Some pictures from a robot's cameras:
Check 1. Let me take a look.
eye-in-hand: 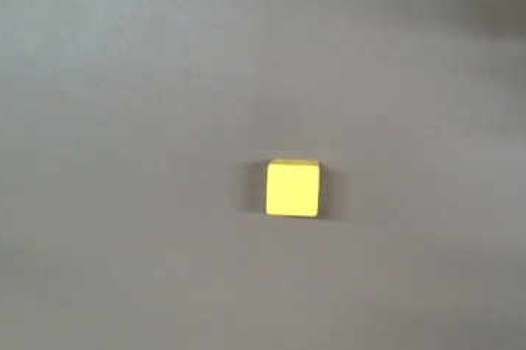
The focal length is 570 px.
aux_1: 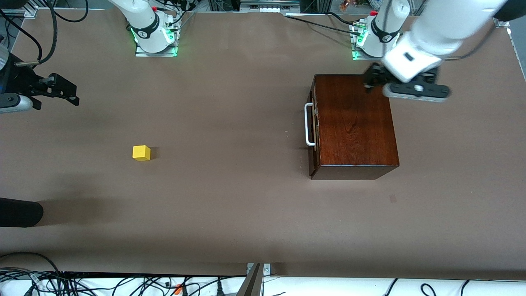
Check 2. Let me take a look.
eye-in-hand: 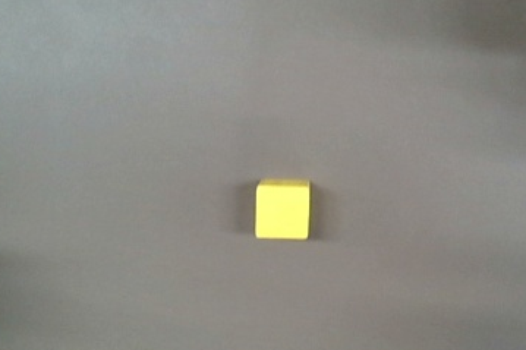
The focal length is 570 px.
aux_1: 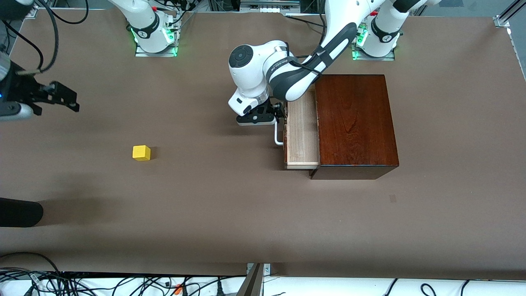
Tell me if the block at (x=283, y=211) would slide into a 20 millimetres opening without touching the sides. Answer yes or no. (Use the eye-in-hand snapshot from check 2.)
no
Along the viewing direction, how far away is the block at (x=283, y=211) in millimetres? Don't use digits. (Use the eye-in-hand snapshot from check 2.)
five hundred twenty-eight millimetres
